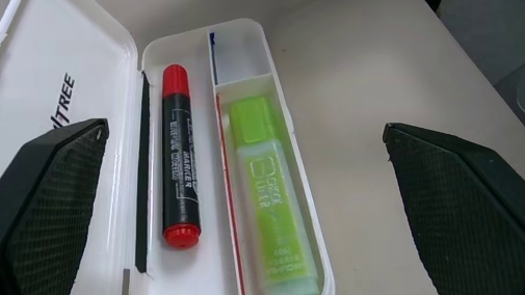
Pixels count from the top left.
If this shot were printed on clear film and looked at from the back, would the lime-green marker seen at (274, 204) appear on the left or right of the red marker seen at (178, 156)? left
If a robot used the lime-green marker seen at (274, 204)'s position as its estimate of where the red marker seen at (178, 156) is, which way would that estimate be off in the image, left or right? right
